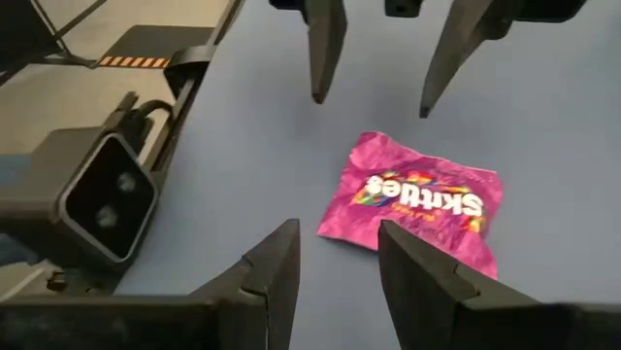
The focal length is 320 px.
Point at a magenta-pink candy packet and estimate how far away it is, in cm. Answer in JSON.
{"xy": [404, 186], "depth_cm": 16.2}
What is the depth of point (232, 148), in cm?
19.1
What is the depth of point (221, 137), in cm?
19.7
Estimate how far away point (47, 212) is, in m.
0.10
